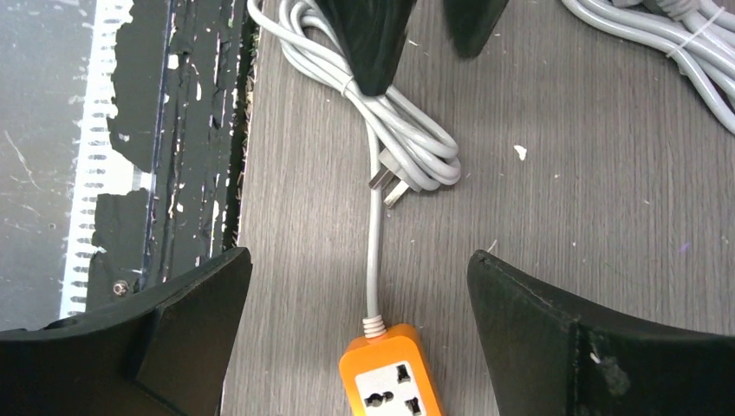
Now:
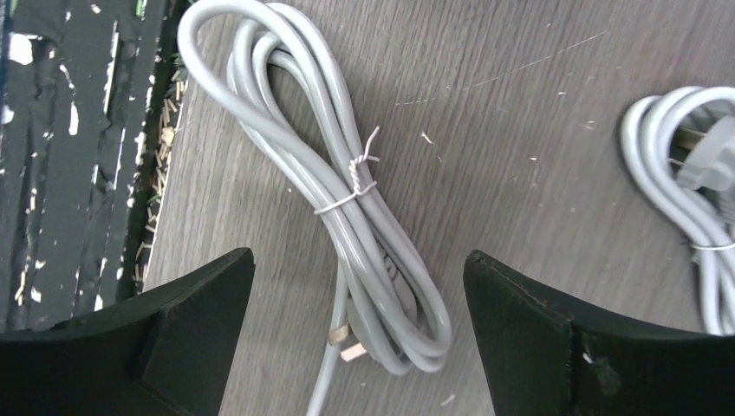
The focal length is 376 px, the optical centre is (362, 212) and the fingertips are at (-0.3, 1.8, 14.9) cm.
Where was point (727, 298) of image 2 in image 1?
[726, 89]
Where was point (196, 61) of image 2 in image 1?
[260, 15]
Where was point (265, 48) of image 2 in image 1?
[298, 8]
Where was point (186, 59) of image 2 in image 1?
[254, 15]
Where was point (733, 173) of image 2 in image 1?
out of view
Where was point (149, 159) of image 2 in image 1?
[240, 104]
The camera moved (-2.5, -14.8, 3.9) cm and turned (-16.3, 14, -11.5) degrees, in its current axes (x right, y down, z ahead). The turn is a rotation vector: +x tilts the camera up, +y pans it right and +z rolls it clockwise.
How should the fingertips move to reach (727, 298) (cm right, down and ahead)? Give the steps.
In image 1: (726, 89)
Lens distortion: small
Corrected for the turn = (726, 89) rotated by (16.3, -14, 11.5) degrees = (630, 58)
Shift in y = 58 - 298 = -240 px
Pixels from centre = 58 - 212 = -154 px
Depth = (focal length * move down - pixels from centre * move ahead) / shift = (376 * (-14.8) - (-154) * 3.9) / (-240) = (-5564.8 - (-600.6)) / (-240) = -4964.2 / (-240) = 20.7 cm
Right of the camera ~ 20.3 cm
Down from the camera ~ 4.8 cm
Offset = (right, down, depth) - fingertips = (20.3, 4.8, 20.7) - (-0.3, 1.8, 14.9) = (20.6, 3.0, 5.8) cm
Would closing now pinch that exact spot? no
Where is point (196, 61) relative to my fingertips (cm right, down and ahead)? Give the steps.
In image 1: (260, 15)
Lens distortion: small
Corrected for the turn = (260, 15) rotated by (16.3, -14, 11.5) degrees = (183, -221)
Shift in y = -221 - 61 = -282 px
Pixels from centre = -221 - 212 = -433 px
Depth = (focal length * move down - pixels from centre * move ahead) / shift = (376 * (-14.8) - (-433) * 3.9) / (-282) = (-5564.8 - (-1688.7)) / (-282) = -3876.1 / (-282) = 13.7 cm
Right of the camera = (x - centre x) * depth / focal length = (196 - 362) * 13.7 / 376 = -6.0 cm
Down from the camera = (y - centre y) * depth / focal length = (61 - 212) * 13.7 / 376 = -5.5 cm
Offset = (right, down, depth) - fingertips = (-6.0, -5.5, 13.7) - (-0.3, 1.8, 14.9) = (-5.7, -7.3, -1.2) cm
Would closing now pinch that exact spot? no
